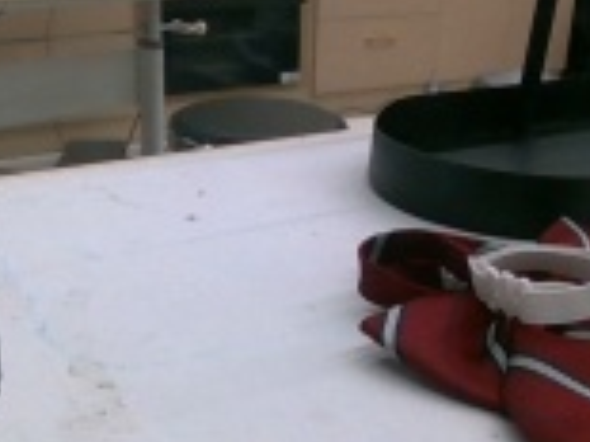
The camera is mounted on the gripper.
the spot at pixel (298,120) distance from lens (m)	1.47
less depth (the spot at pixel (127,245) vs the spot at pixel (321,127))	spot at pixel (127,245)
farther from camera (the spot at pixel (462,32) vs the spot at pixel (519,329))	spot at pixel (462,32)
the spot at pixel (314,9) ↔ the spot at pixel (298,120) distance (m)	1.68
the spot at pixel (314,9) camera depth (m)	3.03
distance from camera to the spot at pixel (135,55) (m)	2.09
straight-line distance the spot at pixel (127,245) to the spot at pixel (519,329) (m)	0.17
